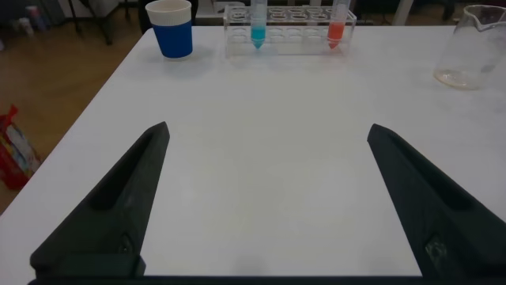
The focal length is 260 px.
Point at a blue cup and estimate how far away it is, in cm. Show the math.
Location: (169, 12)
Edges: (154, 30), (190, 28)
Size in the image = √((190 - 154)² + (30 - 28)²) = 36 px
Physical size ≈ 6.3 cm
Distance = focal length · physical size / size in the image = 260 · 6.3 / 36 = 45.5 cm
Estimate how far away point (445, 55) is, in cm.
41.3
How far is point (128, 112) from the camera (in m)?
0.372
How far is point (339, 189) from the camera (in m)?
0.275
